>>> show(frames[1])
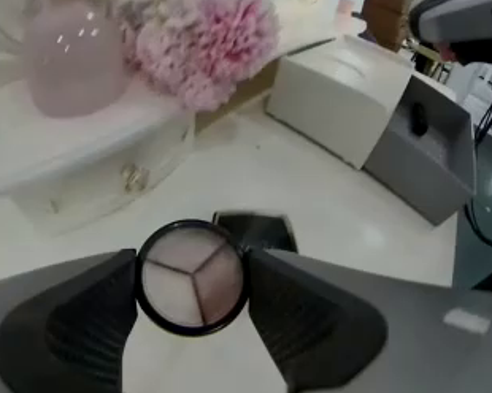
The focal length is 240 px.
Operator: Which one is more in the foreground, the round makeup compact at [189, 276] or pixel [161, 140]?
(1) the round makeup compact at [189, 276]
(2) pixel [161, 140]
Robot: 1
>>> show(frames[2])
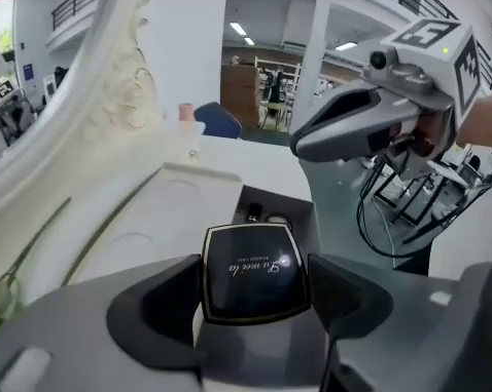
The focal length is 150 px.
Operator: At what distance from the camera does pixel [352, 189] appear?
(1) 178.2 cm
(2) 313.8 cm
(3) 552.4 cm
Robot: 1
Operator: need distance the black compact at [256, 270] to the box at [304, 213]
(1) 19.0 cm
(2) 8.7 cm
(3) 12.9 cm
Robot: 1
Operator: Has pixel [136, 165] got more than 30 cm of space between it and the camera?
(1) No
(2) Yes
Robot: 1
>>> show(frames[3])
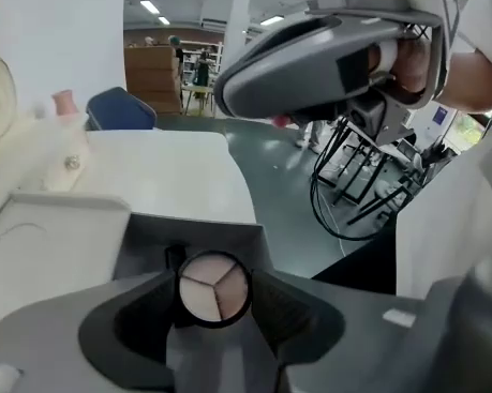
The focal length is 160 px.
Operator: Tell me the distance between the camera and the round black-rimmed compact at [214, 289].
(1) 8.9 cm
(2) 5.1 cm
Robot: 1
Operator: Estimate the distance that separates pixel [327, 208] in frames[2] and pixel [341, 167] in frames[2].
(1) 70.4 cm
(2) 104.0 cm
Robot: 2
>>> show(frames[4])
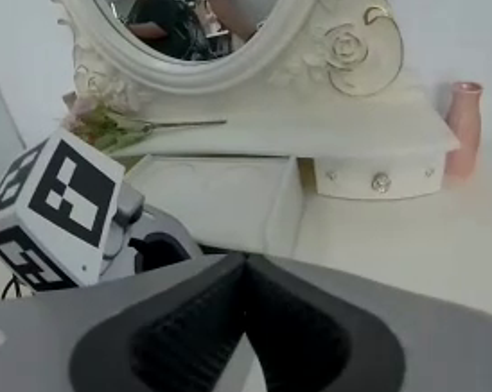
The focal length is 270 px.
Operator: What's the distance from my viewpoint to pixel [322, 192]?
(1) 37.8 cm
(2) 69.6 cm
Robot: 1
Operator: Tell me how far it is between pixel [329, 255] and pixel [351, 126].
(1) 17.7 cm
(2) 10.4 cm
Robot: 1
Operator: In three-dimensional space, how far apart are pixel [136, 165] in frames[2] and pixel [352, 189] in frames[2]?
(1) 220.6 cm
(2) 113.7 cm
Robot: 1
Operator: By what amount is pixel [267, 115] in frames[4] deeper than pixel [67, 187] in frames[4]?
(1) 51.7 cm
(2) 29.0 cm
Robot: 2
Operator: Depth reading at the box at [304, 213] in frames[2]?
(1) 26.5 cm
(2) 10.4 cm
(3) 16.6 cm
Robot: 1
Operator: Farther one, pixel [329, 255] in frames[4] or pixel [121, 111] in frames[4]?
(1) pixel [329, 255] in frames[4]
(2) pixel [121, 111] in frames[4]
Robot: 2
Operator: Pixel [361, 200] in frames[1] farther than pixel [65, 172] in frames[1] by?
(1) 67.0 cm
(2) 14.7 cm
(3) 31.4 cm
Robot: 2
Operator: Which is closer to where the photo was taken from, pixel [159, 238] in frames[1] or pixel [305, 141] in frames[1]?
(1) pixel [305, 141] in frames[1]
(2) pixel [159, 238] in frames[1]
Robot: 2
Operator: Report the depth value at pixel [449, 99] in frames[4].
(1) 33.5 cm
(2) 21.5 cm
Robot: 1
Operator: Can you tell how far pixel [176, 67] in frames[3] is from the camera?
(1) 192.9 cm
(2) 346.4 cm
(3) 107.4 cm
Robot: 1
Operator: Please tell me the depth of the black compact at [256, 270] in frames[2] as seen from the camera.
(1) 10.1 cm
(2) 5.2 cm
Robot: 1
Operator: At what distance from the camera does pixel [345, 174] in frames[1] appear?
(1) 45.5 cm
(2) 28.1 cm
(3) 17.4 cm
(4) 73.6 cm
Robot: 2
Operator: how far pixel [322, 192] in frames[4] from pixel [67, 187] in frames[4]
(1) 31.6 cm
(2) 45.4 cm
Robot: 1
